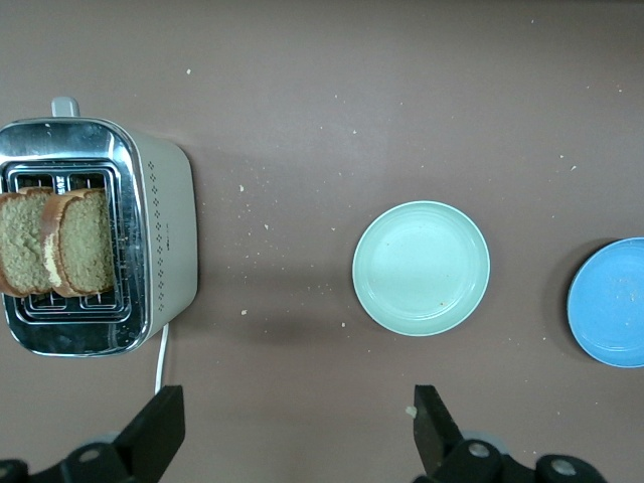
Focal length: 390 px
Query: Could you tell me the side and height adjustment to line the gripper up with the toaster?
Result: Left 17.2cm / up 4.2cm
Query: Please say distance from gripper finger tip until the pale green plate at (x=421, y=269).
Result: Approx. 43.7cm
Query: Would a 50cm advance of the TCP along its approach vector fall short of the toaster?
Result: No
